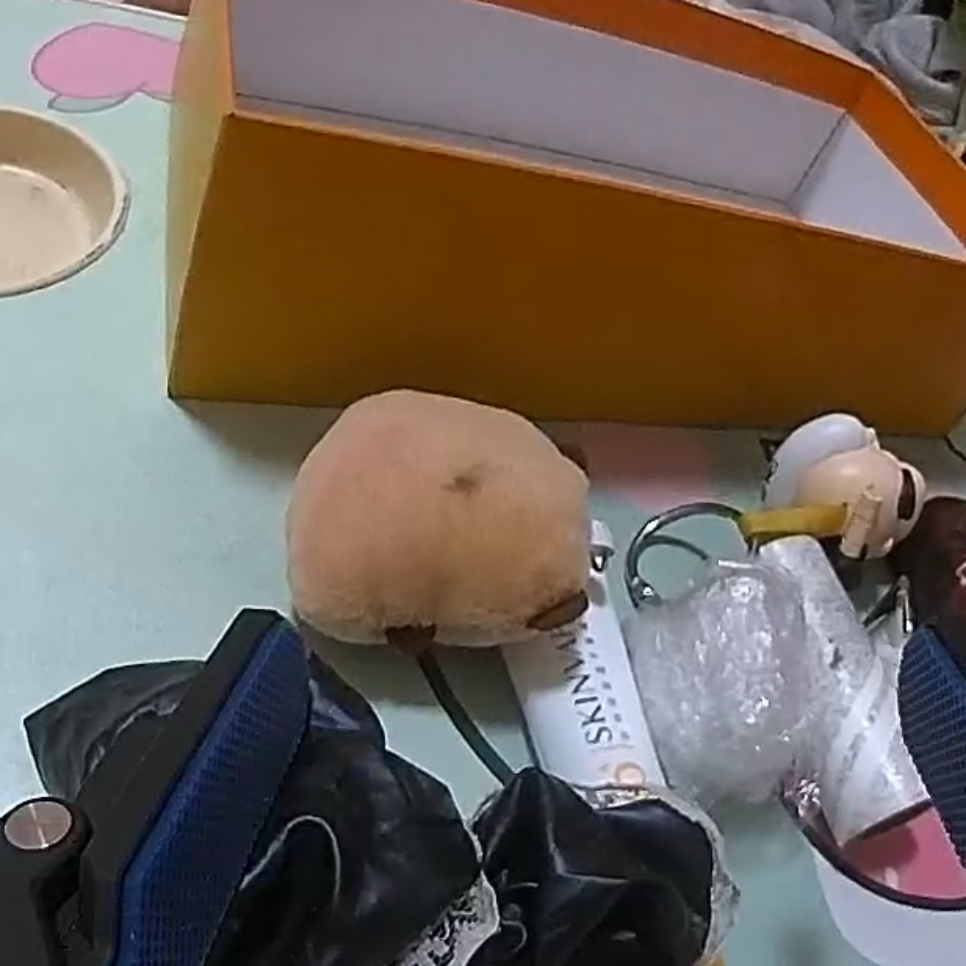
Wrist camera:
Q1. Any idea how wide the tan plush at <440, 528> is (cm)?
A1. 5.1

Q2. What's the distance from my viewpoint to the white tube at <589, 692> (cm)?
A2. 15.8

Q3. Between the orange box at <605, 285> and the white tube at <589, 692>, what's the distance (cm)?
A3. 9.1

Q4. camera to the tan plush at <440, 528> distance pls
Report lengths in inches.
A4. 5.9

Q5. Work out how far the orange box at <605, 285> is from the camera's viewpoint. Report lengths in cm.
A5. 21.2

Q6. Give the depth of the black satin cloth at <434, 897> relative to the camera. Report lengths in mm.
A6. 100

